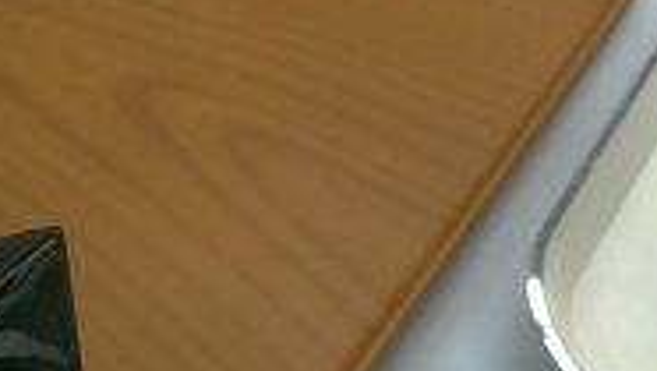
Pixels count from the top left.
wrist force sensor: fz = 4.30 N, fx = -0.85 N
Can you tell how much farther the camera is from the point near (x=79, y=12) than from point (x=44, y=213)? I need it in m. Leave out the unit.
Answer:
0.046
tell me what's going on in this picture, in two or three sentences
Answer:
a brown wood-grain surface fills most of the view, with its edge running diagonally down the right side. past the edge there's a grey area and part of a cream container with a darker rim. a dark, angular object pokes in at the lower left.
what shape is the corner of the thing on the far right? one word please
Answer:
rounded
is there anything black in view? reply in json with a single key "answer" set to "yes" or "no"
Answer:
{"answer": "yes"}
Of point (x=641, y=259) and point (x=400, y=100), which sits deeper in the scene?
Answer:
point (x=400, y=100)
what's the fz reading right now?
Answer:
4.30 N
